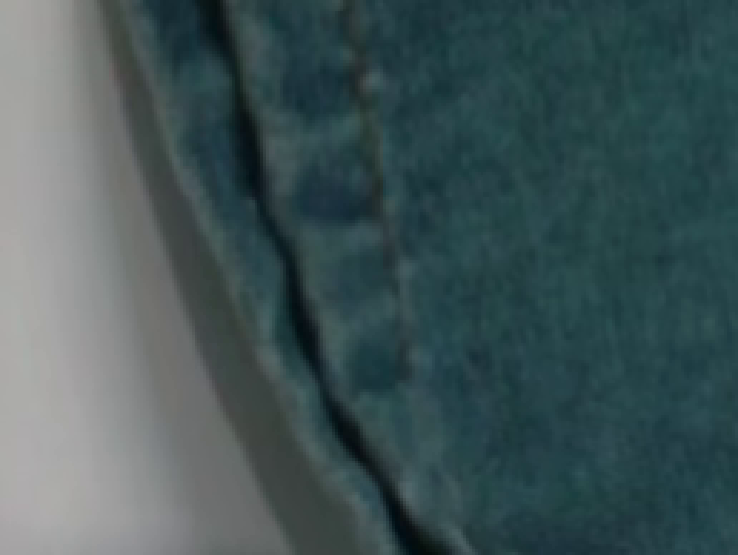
Work out how far pixel (662, 230) is from pixel (104, 236).
a: 7.5 centimetres
b: 14.3 centimetres

a

How far away from the viewer does pixel (713, 72) sit?
a: 22.1 centimetres
b: 13.2 centimetres

a

If I'm looking through this camera, how far away is pixel (393, 316)?
a: 8.6 centimetres
b: 18.8 centimetres
c: 41.1 centimetres
d: 3.9 centimetres

b

